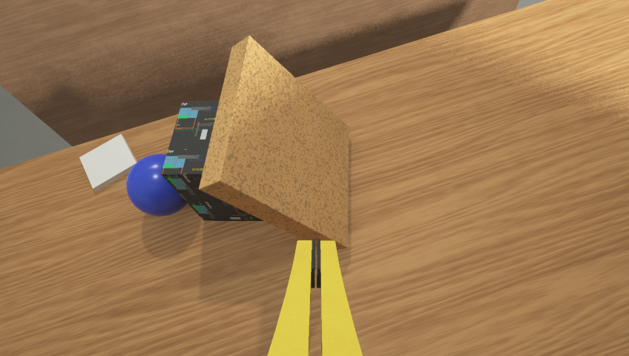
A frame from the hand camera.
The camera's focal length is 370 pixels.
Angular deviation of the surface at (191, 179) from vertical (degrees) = 0
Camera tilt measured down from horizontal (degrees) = 60
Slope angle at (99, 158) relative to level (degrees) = 0
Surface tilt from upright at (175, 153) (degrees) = 90
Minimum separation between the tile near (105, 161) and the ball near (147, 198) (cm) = 4
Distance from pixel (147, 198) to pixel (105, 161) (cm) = 13
